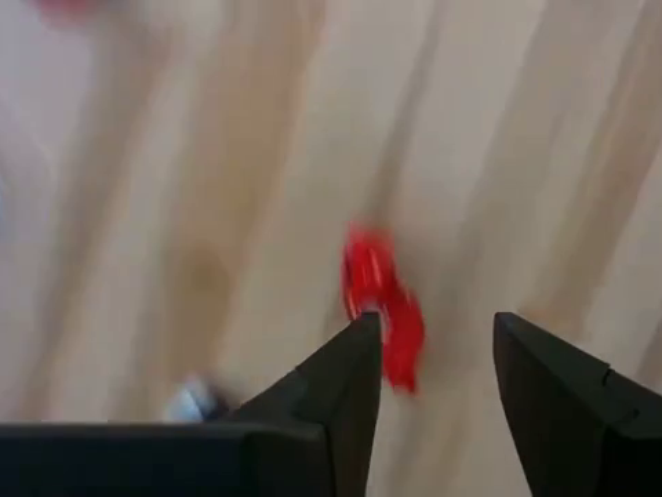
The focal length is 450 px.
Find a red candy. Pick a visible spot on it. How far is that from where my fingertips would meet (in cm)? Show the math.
Where the fingertips would meet: pixel (439, 330), depth: about 11.0 cm
Red candy: pixel (374, 290), depth: about 19.8 cm
Ahead = object depth - fingertip depth = 19.8 - 11.0 = 8.8 cm
Right of the fingertips: about -2.1 cm
Down from the fingertips: about -0.2 cm
Total distance = sqrt(ahead^2 + right^2 + down^2) = sqrt(8.8^2 + (-2.1)^2 + (-0.2)^2) = 9.0 cm
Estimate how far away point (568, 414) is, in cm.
6.9
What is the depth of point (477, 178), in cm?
21.3
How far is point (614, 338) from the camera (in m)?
0.232
